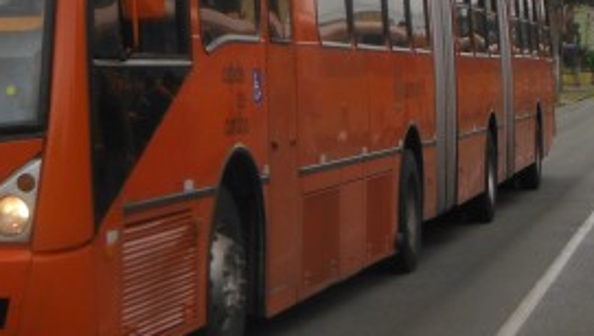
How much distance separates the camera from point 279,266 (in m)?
9.65

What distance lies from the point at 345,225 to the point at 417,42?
3323 mm

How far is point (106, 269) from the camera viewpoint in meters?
6.93

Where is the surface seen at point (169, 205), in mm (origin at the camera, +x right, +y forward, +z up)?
(-601, 7789, -178)

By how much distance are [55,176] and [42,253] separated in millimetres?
315

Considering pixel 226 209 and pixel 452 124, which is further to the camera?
pixel 452 124

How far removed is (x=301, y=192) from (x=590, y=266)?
188 inches

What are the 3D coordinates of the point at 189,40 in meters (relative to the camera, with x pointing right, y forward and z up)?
(-0.53, 8.16, 0.63)

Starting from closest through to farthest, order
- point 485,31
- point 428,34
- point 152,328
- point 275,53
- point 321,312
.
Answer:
1. point 152,328
2. point 275,53
3. point 321,312
4. point 428,34
5. point 485,31

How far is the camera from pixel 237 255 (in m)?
8.97

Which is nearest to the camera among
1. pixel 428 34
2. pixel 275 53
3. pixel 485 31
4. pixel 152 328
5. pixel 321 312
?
pixel 152 328

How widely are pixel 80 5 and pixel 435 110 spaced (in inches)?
332

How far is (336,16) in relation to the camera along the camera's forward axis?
11.3m

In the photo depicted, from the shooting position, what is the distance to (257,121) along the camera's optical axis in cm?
925

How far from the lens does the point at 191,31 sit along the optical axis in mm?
8197

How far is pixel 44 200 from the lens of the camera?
260 inches

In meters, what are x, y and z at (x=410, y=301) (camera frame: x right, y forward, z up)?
(0.81, 12.00, -0.96)

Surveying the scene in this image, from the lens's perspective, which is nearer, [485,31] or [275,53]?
[275,53]

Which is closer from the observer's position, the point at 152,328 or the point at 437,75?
the point at 152,328

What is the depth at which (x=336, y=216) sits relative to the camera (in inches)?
436

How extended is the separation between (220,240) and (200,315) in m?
0.51

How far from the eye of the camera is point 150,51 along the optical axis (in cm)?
760

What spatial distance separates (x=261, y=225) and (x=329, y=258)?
1.73 meters
